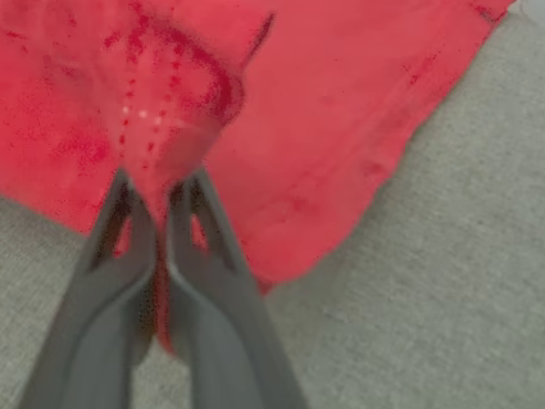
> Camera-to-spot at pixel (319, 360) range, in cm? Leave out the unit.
18.6
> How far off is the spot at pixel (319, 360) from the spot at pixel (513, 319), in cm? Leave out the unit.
6.1
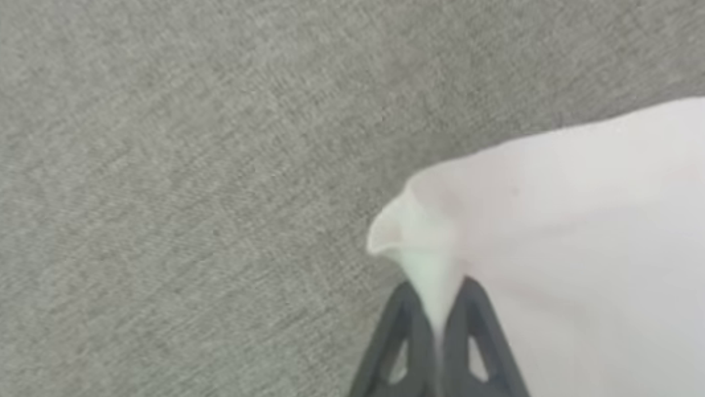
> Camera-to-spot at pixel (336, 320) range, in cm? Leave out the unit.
14.0
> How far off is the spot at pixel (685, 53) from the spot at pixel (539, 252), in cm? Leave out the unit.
5.2
